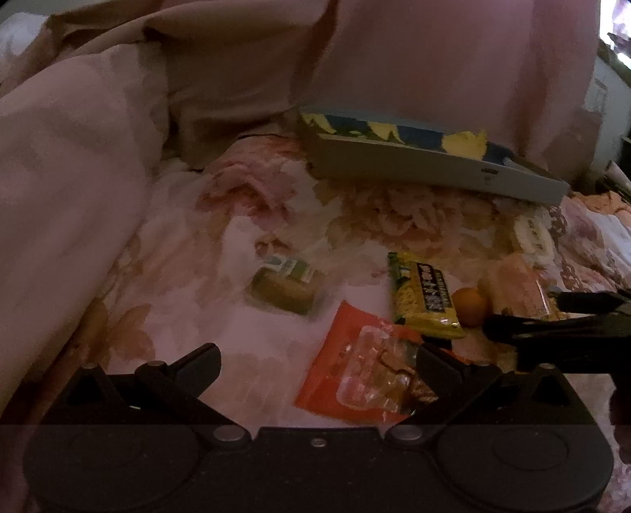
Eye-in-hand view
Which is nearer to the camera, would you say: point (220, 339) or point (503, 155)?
Point (220, 339)
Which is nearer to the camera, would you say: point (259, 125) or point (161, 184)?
Point (161, 184)
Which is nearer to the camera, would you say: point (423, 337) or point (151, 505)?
Point (151, 505)
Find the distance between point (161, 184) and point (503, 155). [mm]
517 mm
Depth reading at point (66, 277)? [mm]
132 mm
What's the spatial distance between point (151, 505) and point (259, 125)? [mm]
456 mm
